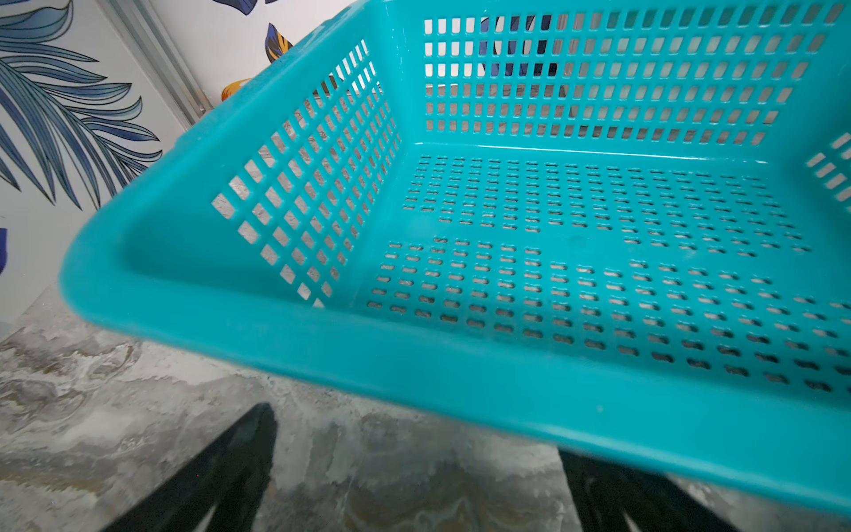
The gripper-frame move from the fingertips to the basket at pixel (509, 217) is 6.4 cm right, 1.4 cm up and 13.4 cm forward.
